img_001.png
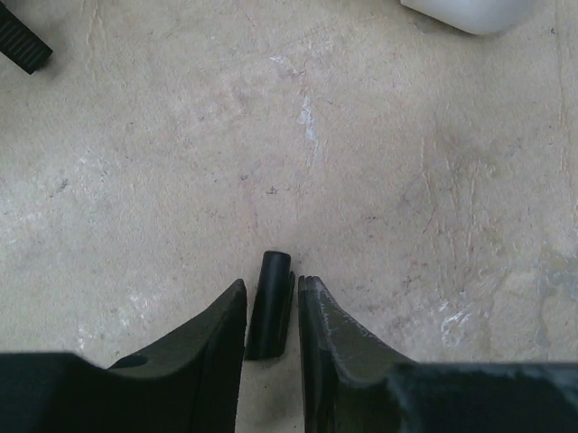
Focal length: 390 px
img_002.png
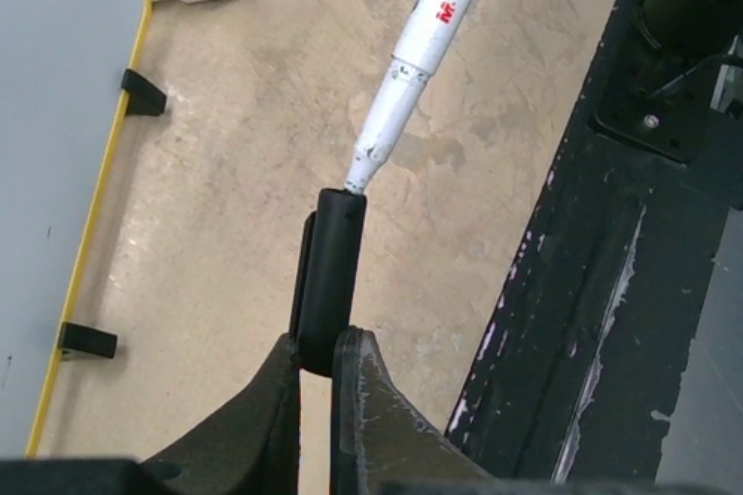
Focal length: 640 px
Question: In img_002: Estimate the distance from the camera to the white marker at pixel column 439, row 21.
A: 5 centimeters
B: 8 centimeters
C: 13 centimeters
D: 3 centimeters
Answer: C

